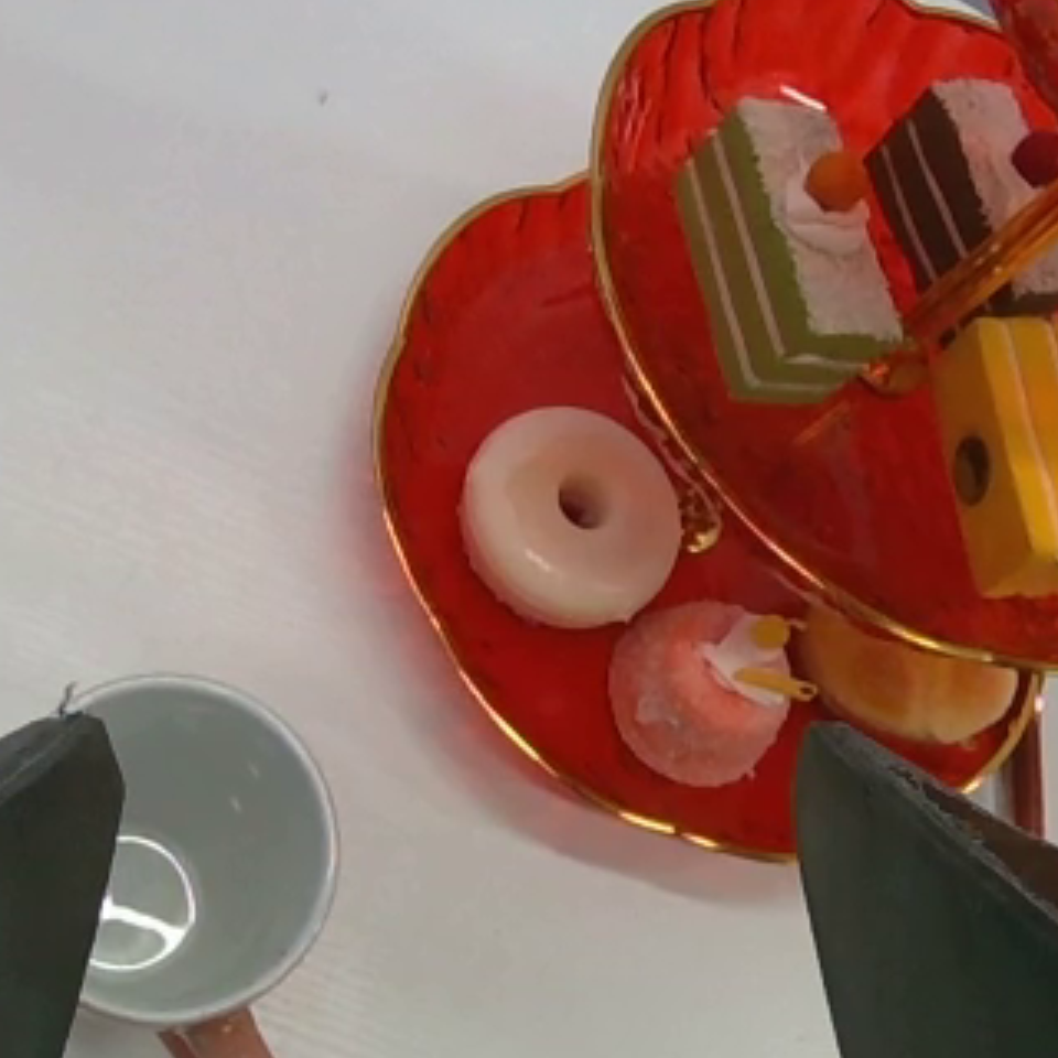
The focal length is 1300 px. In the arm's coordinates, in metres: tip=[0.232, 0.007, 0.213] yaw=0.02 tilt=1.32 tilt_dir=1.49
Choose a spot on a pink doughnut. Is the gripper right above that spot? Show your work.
Pink doughnut: pixel (695, 722)
Spot straight below the gripper: (229, 933)
Error right in the picture ≈ 0.134 m
Error up in the picture ≈ 0.072 m
Picture right, in the arm's axes = (cos(yaw), sin(yaw)) = (cos(0.02), sin(0.02)) = (1.000, 0.020)
Picture up, in the arm's axes = (-sin(yaw), cos(yaw)) = (-0.020, 1.000)
Move = error right × picture right + error up × picture up = 0.134 × (1.000, 0.020) + 0.072 × (-0.020, 1.000) = (0.133, 0.075) m
New position = tip + move = (0.232, 0.007) + (0.133, 0.075) = (0.365, 0.082) m
Length of the move = √(0.133² + 0.075²) = 0.153 m
Lined up (within 0.02 m)? 0.153 ≥ 0.02, so no
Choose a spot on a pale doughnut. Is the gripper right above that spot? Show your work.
Pale doughnut: pixel (570, 504)
Spot straight below the gripper: (229, 933)
Error right in the picture ≈ 0.098 m
Error up in the picture ≈ 0.139 m
Picture right, in the arm's axes = (cos(yaw), sin(yaw)) = (cos(0.02), sin(0.02)) = (1.000, 0.020)
Picture up, in the arm's axes = (-sin(yaw), cos(yaw)) = (-0.020, 1.000)
Move = error right × picture right + error up × picture up = 0.098 × (1.000, 0.020) + 0.139 × (-0.020, 1.000) = (0.095, 0.141) m
New position = tip + move = (0.232, 0.007) + (0.095, 0.141) = (0.327, 0.148) m
Length of the move = √(0.095² + 0.141²) = 0.170 m
Lined up (within 0.02 m)? 0.170 ≥ 0.02, so no
